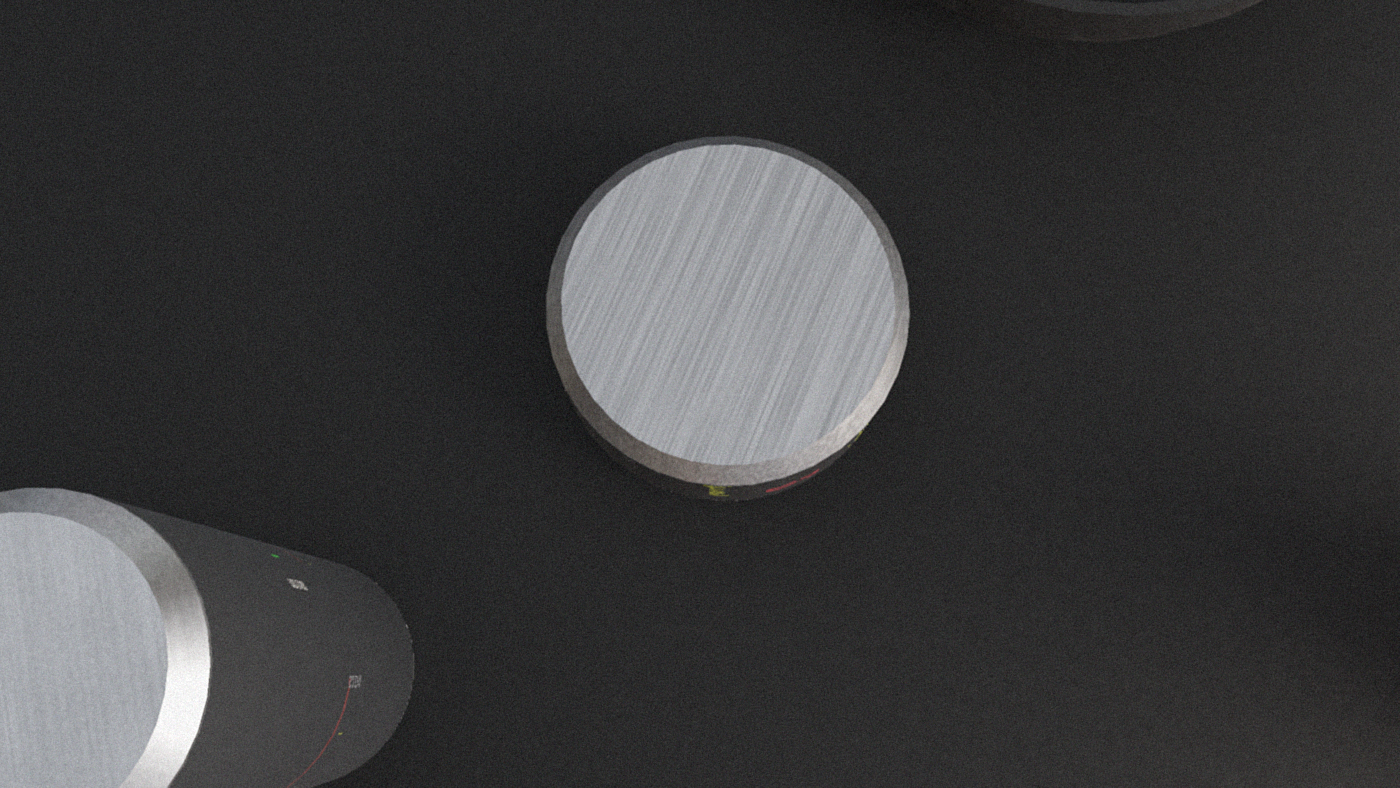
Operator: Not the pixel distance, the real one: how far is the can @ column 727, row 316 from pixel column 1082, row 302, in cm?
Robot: 10.1
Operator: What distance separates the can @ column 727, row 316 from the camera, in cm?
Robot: 27.9
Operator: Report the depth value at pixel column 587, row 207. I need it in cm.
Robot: 28.6
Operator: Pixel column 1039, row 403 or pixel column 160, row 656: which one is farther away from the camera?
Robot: pixel column 1039, row 403
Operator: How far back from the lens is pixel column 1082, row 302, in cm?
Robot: 31.6
